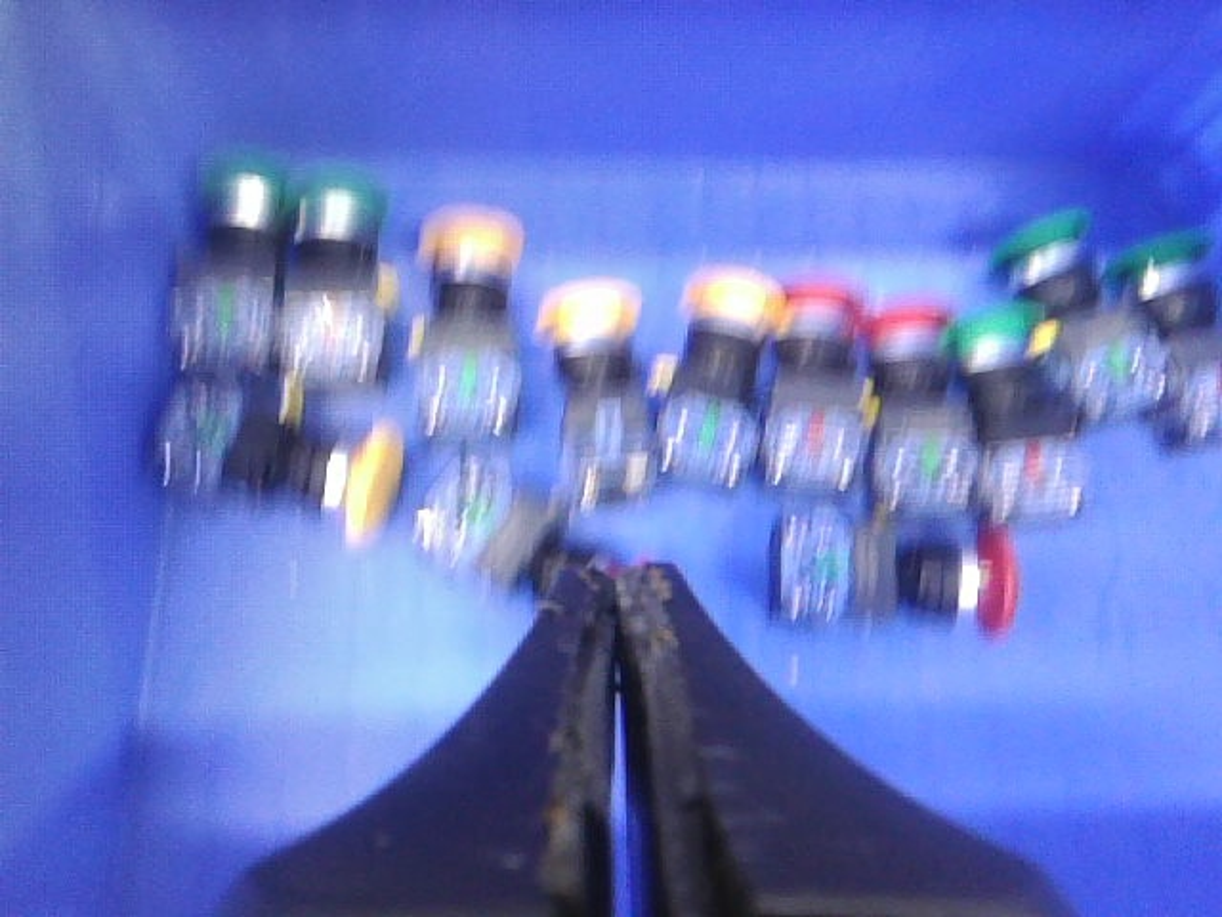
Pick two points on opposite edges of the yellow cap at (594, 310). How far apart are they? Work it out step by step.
Actual size ≈ 3.6 cm
Edge pixels: (539, 316), (638, 306)
Size in the image = sqrt((638 - 539)^2 + (316 - 306)^2) = 100 px
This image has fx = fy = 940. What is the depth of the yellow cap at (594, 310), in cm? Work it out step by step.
Distance from the camera = focal length * actual size / size in the image = 940 * 3.6 / 100 = 33.8 cm
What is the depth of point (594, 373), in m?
0.320
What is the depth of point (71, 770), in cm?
26.8
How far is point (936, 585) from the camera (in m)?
0.314
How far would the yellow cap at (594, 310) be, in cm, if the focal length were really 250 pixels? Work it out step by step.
Distance from the camera = focal length * actual size / size in the image = 250 * 3.6 / 100 = 9.0 cm
